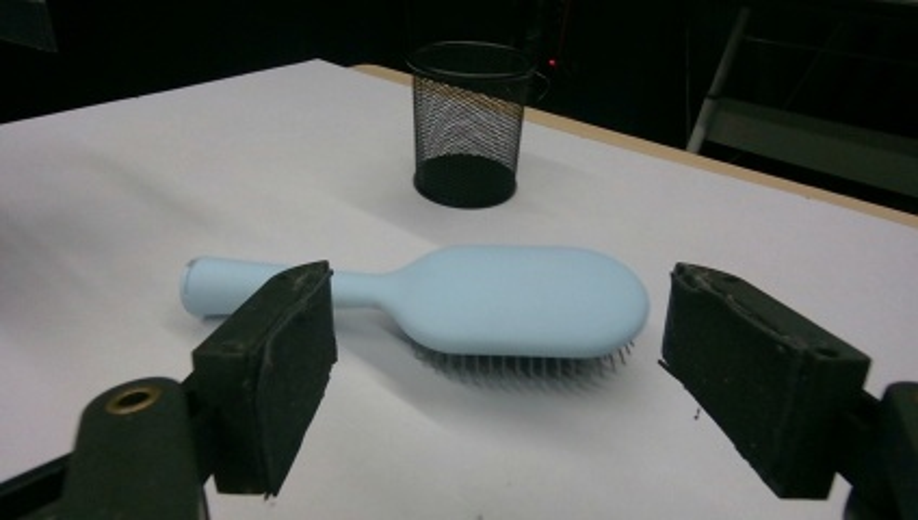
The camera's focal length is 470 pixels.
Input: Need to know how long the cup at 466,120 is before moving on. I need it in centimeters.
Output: ~12.6cm.
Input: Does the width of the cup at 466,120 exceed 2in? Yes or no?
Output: Yes.
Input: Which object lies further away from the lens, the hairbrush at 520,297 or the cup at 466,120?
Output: The cup.
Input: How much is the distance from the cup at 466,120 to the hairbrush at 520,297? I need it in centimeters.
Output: ~15.0cm.
